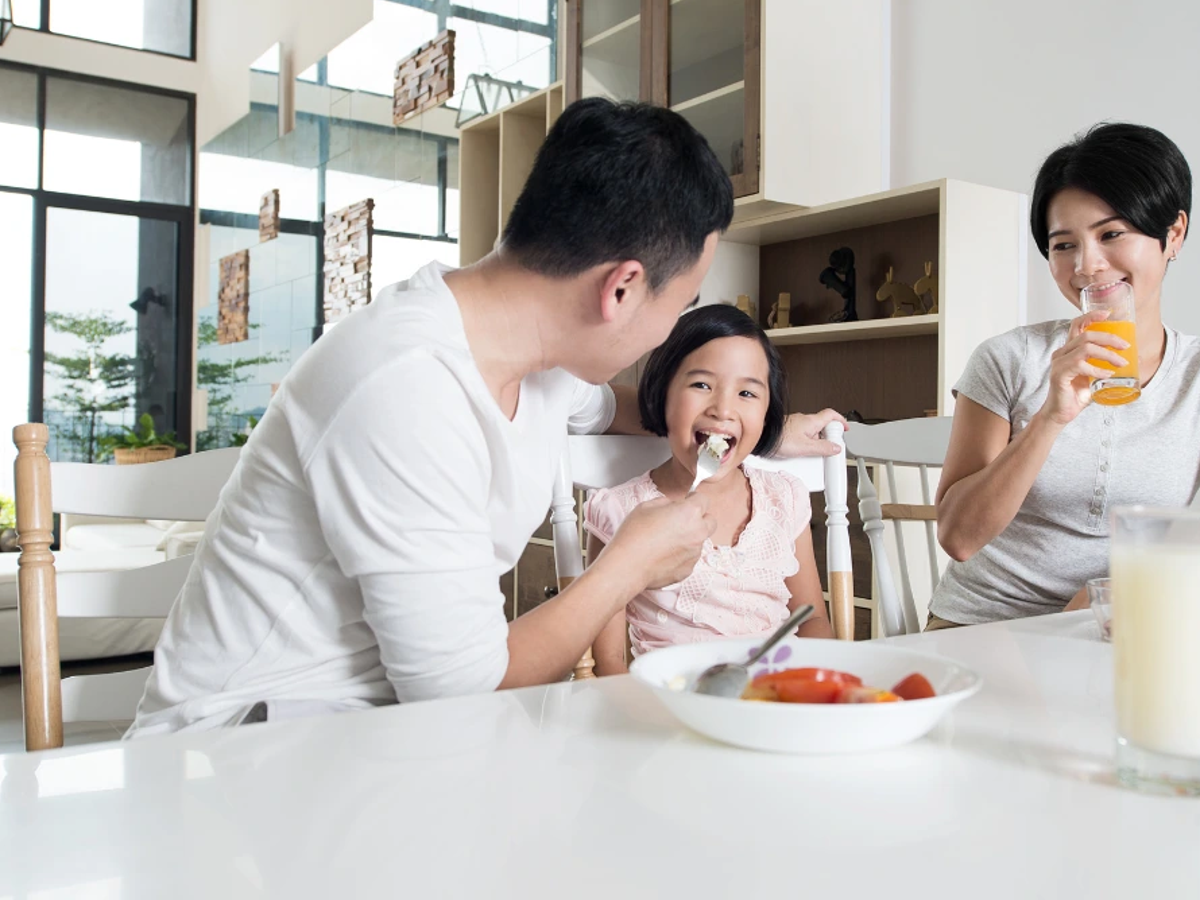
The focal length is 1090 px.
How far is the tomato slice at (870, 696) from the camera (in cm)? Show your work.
Opposite edges: (838, 700), (903, 700)
Real size ≈ 3.7 cm
Size in the image = 903 - 838 = 65 px
Distance = focal length × real size / size in the image = 1090 × 3.7 / 65 = 62.0 cm
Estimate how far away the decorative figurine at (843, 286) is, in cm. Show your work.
Opposite edges: (836, 248), (838, 322)
Real size ≈ 20.6 cm
Size in the image = √((838 - 836)² + (322 - 248)²) = 74 px
Distance = focal length × real size / size in the image = 1090 × 20.6 / 74 = 303.4 cm
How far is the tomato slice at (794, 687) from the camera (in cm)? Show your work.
Opposite edges: (748, 685), (862, 685)
Real size ≈ 6.8 cm
Size in the image = 862 - 748 = 114 px
Distance = focal length × real size / size in the image = 1090 × 6.8 / 114 = 65.0 cm
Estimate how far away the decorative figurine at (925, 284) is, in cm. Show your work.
Opposite edges: (926, 261), (929, 313)
Real size ≈ 13.3 cm
Size in the image = √((929 - 926)² + (313 - 261)²) = 52 px
Distance = focal length × real size / size in the image = 1090 × 13.3 / 52 = 278.8 cm
